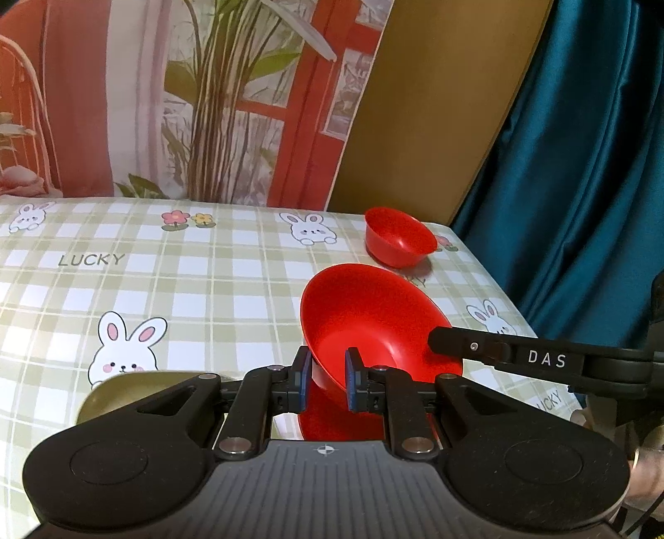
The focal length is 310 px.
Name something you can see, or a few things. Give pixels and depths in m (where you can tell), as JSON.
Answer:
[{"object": "teal curtain", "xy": [581, 166], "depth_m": 0.380}, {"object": "large red bowl", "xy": [374, 319], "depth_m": 0.195}, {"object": "small red bowl", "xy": [399, 236]}, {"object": "olive-green dish", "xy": [137, 394]}]

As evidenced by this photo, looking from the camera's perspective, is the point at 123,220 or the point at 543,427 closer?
the point at 543,427

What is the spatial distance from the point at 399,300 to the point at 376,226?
0.835ft

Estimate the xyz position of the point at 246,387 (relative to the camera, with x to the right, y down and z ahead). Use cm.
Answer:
(-2.4, 3.4, 8.2)

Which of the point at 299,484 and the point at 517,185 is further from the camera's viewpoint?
the point at 517,185

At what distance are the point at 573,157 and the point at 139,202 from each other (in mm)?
699

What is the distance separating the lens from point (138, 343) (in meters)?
0.21

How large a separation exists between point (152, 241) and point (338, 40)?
0.34m

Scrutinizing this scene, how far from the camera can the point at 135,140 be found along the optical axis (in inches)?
13.41

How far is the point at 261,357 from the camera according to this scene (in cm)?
24.4

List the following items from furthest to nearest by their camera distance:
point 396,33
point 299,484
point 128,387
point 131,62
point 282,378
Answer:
point 396,33, point 131,62, point 128,387, point 282,378, point 299,484

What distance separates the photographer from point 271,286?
12.33 inches

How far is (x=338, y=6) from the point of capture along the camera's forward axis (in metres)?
0.28

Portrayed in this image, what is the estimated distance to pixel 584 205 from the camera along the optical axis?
388 millimetres

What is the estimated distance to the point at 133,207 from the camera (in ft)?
1.15

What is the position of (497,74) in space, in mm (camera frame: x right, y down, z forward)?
(290, -338, 393)

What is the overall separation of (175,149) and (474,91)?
18.99 inches

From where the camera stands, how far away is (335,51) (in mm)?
332
